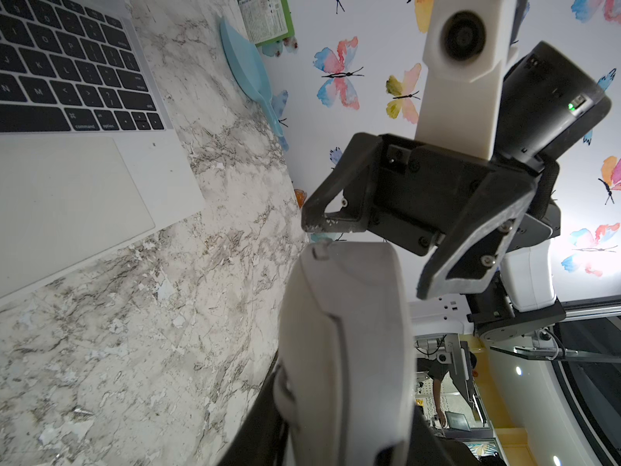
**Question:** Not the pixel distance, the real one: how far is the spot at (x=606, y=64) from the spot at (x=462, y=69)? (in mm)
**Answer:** Approximately 739 millimetres.

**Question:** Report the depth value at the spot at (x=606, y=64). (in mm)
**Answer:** Depth: 511 millimetres.

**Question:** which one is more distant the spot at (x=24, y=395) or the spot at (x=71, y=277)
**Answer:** It's the spot at (x=71, y=277).

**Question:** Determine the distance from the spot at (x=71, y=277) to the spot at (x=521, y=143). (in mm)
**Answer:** approx 346 millimetres

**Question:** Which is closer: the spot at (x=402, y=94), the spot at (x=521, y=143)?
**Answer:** I'd say the spot at (x=521, y=143).

